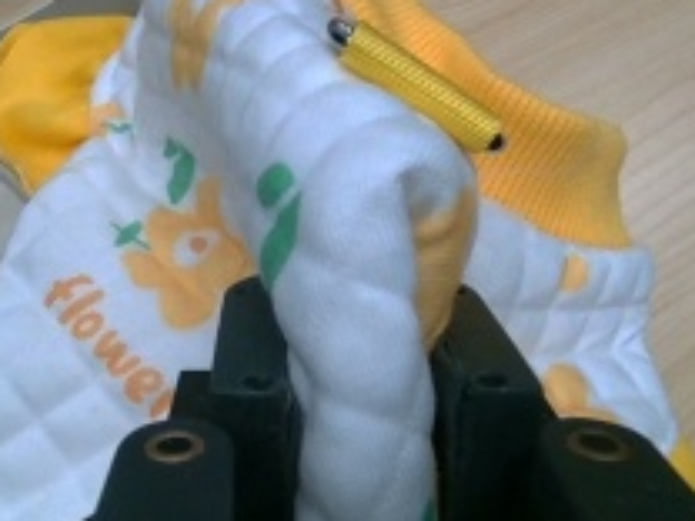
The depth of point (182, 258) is 12.8 centimetres.
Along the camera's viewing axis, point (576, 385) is 12.9 centimetres out.
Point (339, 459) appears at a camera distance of 7.7 centimetres.
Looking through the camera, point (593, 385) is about 13.0 centimetres away.
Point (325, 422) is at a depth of 7.8 centimetres.
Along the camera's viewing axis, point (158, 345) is 11.3 centimetres out.
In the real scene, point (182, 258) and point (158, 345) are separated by 2.0 centimetres, point to point.
